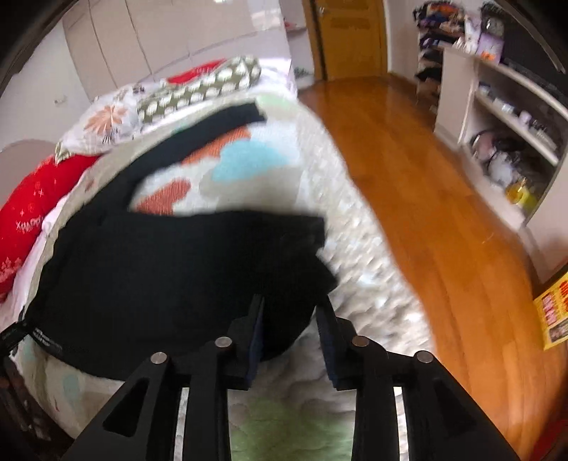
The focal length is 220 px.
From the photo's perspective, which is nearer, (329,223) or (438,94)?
(329,223)

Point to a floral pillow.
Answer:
[103, 120]

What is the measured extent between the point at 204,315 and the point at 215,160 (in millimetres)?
205

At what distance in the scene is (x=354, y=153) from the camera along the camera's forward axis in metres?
1.089

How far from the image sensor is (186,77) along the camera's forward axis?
2.417ft

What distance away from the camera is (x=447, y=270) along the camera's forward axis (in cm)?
64.2

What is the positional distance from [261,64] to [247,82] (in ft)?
1.787

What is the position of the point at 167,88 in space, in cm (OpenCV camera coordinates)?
(-40.4, -51.8, 50.4)

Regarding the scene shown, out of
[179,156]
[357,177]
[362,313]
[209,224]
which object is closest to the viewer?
[362,313]

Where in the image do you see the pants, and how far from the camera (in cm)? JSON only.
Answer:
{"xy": [170, 277], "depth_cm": 16.8}

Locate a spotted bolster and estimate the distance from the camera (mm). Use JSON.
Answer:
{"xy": [202, 88], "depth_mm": 475}

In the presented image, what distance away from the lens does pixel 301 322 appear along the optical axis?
132 millimetres

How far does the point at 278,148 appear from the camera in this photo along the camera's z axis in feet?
0.888

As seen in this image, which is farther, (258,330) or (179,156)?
(179,156)

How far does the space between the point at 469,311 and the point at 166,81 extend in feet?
4.928

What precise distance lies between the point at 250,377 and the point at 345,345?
39mm

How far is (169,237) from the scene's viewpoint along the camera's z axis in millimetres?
195

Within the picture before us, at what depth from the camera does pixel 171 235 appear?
195 millimetres

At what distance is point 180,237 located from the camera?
0.628 feet

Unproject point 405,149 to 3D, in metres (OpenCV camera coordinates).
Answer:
(0.672, -0.555, 1.056)
